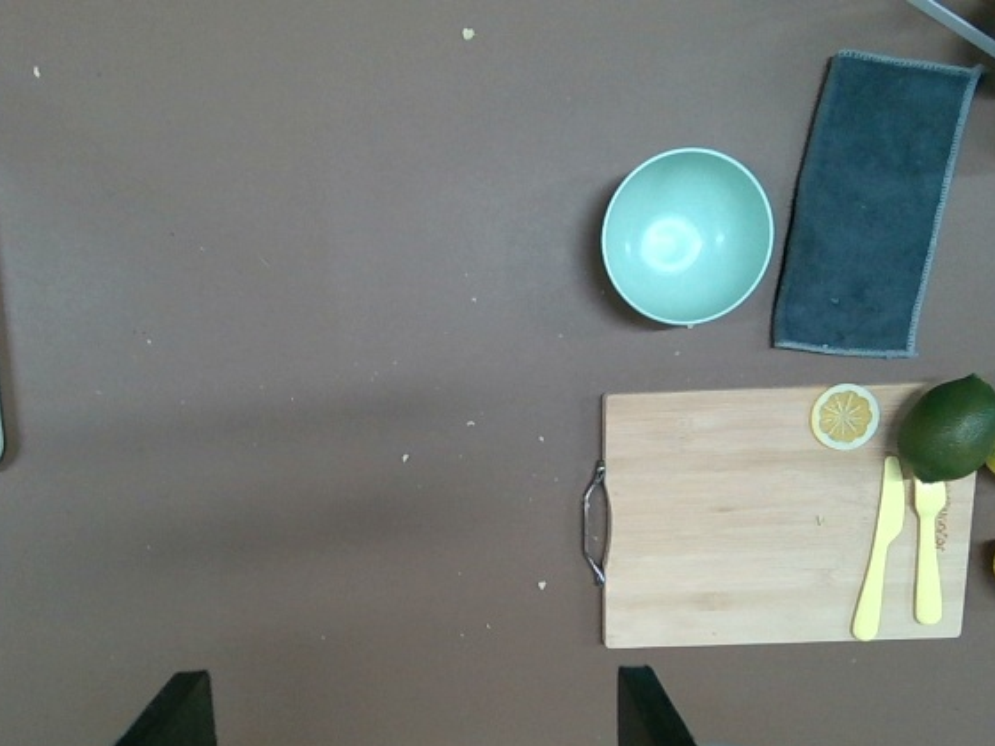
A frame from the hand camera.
the green bowl width across - 5.2 inches
the slice @ (846, 412) width, estimated - 2.3 inches
